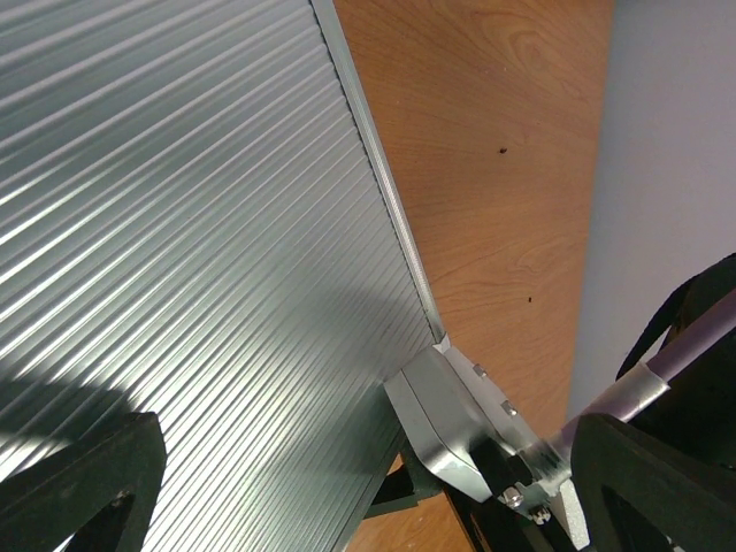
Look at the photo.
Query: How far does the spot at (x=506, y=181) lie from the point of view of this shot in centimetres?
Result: 39.8 centimetres
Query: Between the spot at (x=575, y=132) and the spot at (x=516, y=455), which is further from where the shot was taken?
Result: the spot at (x=575, y=132)
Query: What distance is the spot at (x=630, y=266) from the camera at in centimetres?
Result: 70.9 centimetres
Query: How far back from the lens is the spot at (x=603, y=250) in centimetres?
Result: 73.1 centimetres
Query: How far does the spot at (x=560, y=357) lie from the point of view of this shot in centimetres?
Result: 64.0 centimetres
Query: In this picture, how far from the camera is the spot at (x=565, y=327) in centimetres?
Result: 63.6 centimetres
